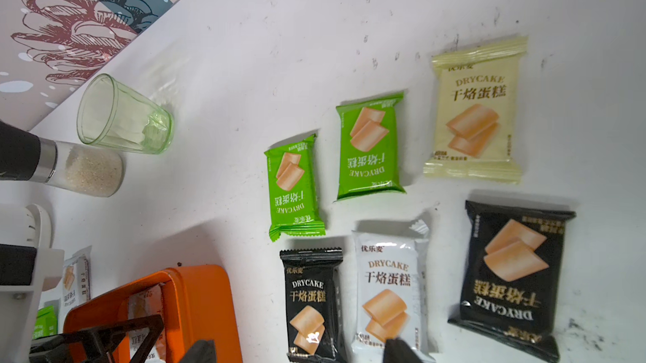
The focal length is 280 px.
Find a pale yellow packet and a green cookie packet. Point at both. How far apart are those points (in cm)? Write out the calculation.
Pale yellow packet: pixel (477, 73), depth ~ 18.9 cm
Green cookie packet: pixel (293, 197), depth ~ 24.3 cm
Difference in the image plane ~ 14.4 cm
Depth difference = 24.3 - 18.9 = 5.4 cm
Straight-line distance = sqrt(difference in the image plane**2 + depth difference**2) = sqrt(14.4**2 + 5.4**2) = 15.4 cm
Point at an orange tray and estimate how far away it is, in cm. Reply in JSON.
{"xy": [198, 300], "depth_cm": 24.3}
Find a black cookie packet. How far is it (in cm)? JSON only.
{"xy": [507, 304], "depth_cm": 16.3}
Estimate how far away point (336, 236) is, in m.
0.233
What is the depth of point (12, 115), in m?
0.582
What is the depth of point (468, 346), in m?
0.181
